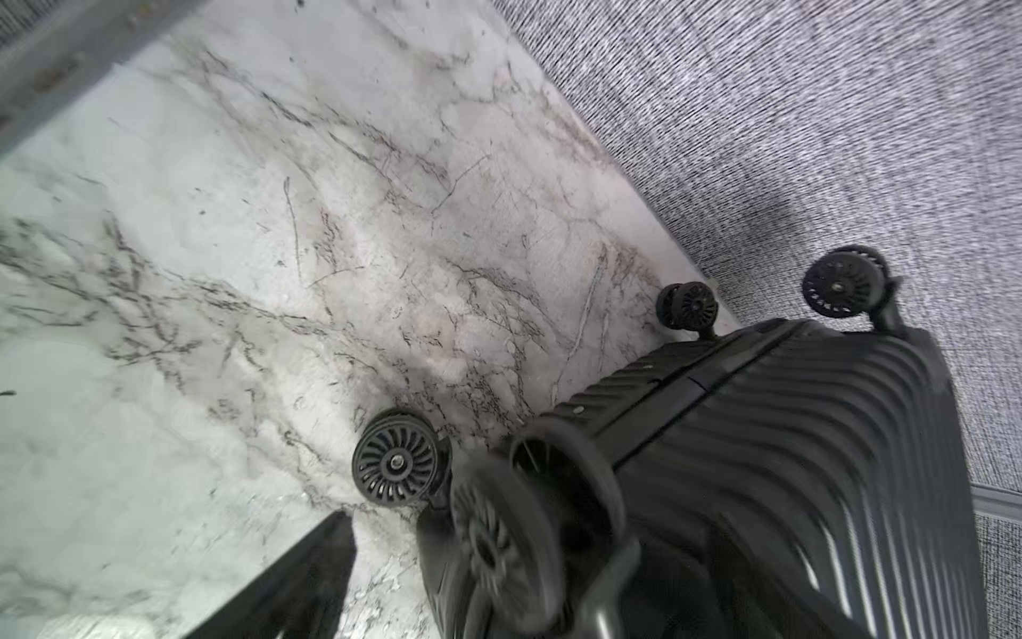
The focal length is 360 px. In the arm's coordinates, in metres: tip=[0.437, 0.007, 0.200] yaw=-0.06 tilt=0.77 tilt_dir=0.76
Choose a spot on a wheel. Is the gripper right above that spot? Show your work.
Wheel: at (505, 529)
Where the gripper would land: (473, 492)
Error right in the image ≈ 0.005 m
Error up in the image ≈ -0.008 m
Image right, in the arm's axes = (cos(yaw), sin(yaw)) = (cos(-0.06), sin(-0.06)) = (0.998, -0.060)
Image up, in the arm's axes = (-sin(yaw), cos(yaw)) = (0.060, 0.998)
Move = error right × image right + error up × image up = 0.005 × (0.998, -0.060) + (-0.008) × (0.060, 0.998) = (0.005, -0.008) m
Goal = tip + move = (0.437, 0.007) + (0.005, -0.008) = (0.442, -0.001) m
Distance to move = √(0.005² + (-0.008)²) = 0.009 m
Lined up (within 0.02 m)? 0.009 < 0.02, so yes
